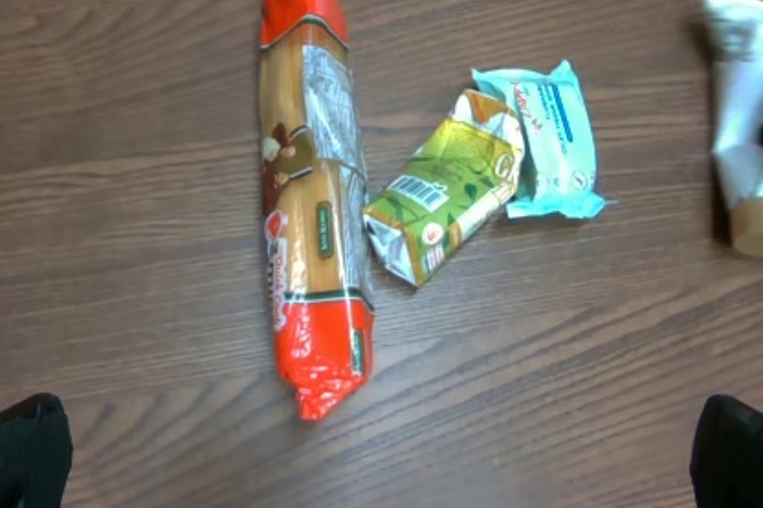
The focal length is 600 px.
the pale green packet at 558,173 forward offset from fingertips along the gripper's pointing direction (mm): 292
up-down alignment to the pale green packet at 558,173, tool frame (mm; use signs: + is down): +73
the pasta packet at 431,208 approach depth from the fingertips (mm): 253
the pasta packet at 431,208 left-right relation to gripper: right
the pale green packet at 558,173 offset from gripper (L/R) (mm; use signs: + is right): +123
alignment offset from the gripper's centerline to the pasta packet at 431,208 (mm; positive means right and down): (+37, +80)
